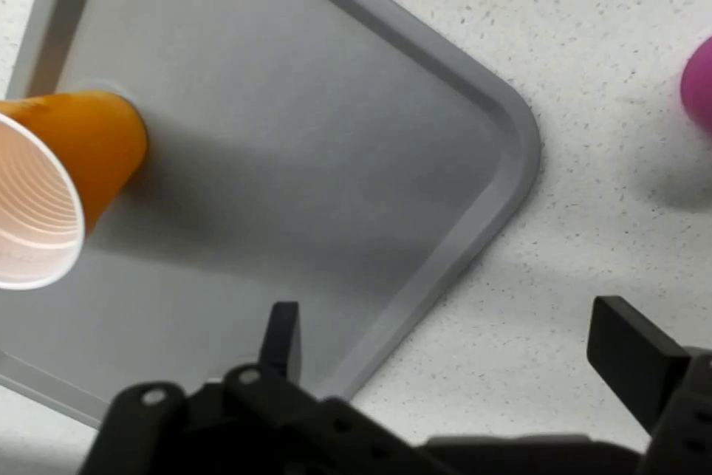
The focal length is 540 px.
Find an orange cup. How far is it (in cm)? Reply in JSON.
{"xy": [12, 168], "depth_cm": 30.1}
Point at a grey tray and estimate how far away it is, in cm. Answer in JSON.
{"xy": [337, 176], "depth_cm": 35.7}
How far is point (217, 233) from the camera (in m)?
0.384
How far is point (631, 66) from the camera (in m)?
0.314
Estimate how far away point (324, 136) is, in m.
0.345
